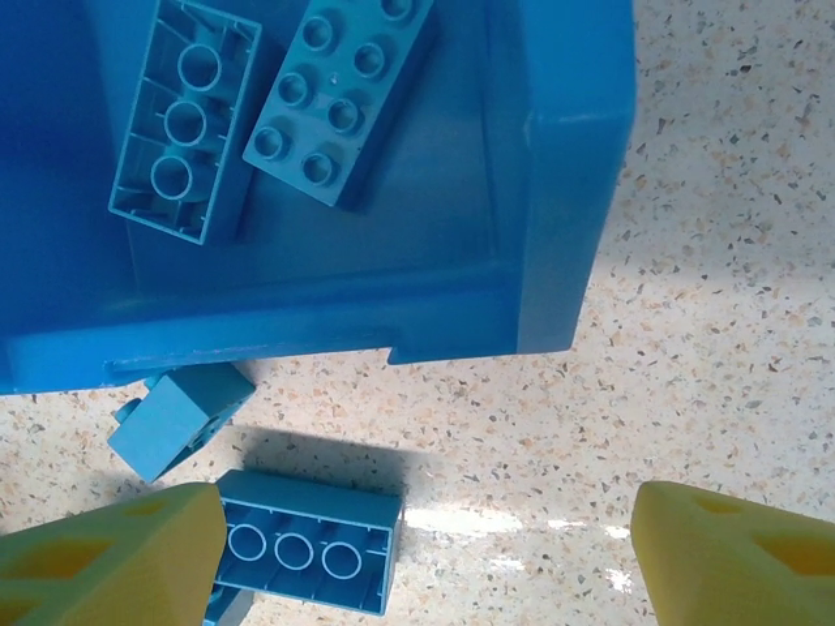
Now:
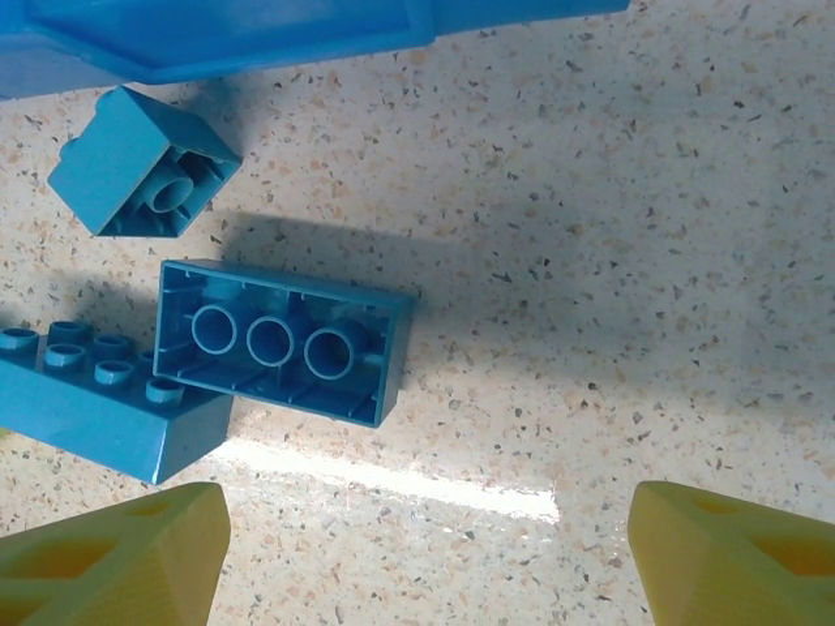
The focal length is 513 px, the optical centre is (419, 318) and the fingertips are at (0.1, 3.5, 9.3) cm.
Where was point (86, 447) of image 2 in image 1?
out of view
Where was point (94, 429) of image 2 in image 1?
out of view
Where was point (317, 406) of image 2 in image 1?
[334, 599]
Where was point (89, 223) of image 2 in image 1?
[145, 476]
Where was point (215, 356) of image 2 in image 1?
[249, 562]
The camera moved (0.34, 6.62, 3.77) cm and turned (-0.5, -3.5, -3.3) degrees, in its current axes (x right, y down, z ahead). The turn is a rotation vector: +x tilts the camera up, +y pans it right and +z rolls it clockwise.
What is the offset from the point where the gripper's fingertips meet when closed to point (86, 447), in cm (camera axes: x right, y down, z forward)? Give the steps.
In image 1: out of view, so can't triangulate
Depth ≈ 13.4 cm
Right of the camera = (x − centre x) × depth ÷ focal length = (86 − 419) × 13.4 ÷ 513 = -8.7 cm
Down from the camera = (y − centre y) × depth ÷ focal length = (447 − 318) × 13.4 ÷ 513 = 3.4 cm
Offset = (right, down, depth) − fingertips = (-8.7, 3.4, 13.4) − (0.1, 3.5, 9.3) = (-8.8, -0.1, 4.1) cm
Between the fingers? no
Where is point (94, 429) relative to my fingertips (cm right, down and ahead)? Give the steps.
In image 1: out of view, so can't triangulate
Depth ≈ 13.2 cm
Right of the camera = (x − centre x) × depth ÷ focal length = (94 − 419) × 13.2 ÷ 513 = -8.4 cm
Down from the camera = (y − centre y) × depth ÷ focal length = (429 − 318) × 13.2 ÷ 513 = 2.9 cm
Offset = (right, down, depth) − fingertips = (-8.4, 2.9, 13.2) − (0.1, 3.5, 9.3) = (-8.5, -0.6, 3.9) cm
Between the fingers? no
